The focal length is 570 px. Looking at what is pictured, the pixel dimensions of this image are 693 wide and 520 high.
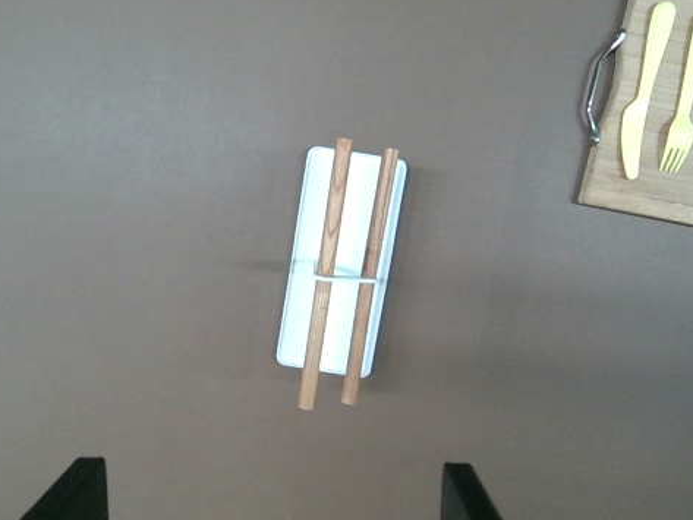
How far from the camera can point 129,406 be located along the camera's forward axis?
637 mm

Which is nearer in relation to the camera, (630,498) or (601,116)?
(601,116)

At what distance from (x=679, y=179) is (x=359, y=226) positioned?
1.124 feet

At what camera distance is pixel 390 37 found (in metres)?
0.606

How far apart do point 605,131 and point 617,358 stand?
250 millimetres

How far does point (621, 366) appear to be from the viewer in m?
0.651

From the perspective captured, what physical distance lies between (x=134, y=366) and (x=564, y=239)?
19.76 inches

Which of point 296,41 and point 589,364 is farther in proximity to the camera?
point 589,364

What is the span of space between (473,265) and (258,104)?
0.292m

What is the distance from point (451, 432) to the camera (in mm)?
652

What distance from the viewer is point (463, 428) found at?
2.141 feet

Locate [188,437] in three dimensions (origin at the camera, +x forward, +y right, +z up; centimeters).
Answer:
(64.3, -18.4, -20.7)

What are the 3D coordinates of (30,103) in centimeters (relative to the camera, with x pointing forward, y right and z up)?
(59.8, -34.3, 17.0)

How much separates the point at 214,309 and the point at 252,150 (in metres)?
0.181

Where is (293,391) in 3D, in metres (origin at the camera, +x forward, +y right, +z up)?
(0.642, -0.061, -0.151)

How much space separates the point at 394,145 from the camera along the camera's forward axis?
0.618m

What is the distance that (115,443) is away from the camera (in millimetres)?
641

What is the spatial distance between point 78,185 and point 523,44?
501mm

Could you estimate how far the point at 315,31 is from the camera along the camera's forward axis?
60.3 centimetres

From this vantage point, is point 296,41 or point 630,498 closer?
point 296,41

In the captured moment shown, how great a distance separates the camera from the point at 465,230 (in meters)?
0.630
